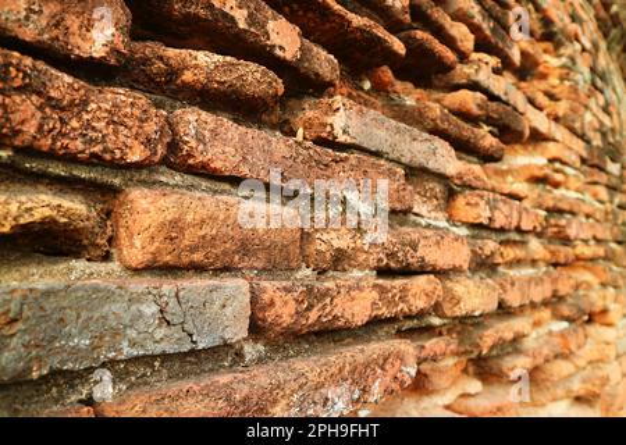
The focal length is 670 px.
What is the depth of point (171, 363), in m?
0.376
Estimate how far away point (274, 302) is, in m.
0.412
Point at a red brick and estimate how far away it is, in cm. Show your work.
Position in the image: (281, 385)
Edges: (95, 410), (415, 369)
Size in pixels = sqrt((415 - 95)**2 + (410 - 369)**2) = 323 px
Real size ~ 20.0 cm
Distance from the camera = focal length * real size / size in pixels = 670 * 20.0 / 323 = 41.5 cm
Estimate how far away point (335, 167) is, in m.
0.471
